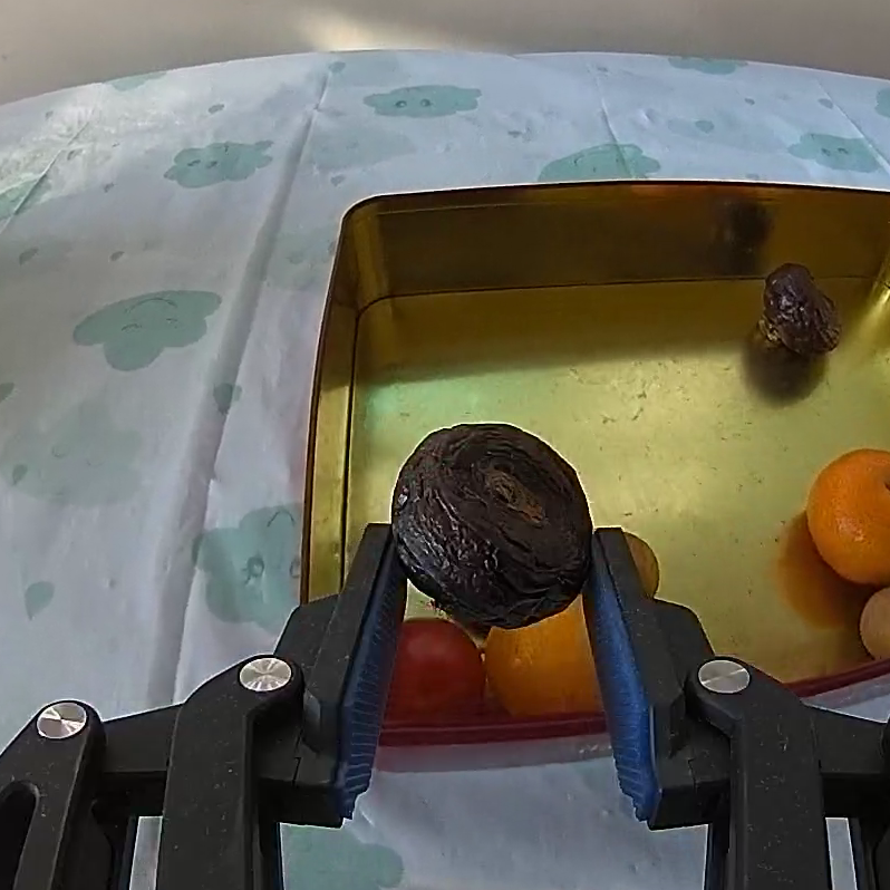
1. Of the dark wrinkled fruit @ (490, 519) and the red fruit @ (441, 680), which lies nearer to the camera?
[A] the dark wrinkled fruit
[B] the red fruit
[A]
2. Check whether the dark wrinkled fruit @ (490, 519) measures more than 2 inches from side to side.
[A] No
[B] Yes
[A]
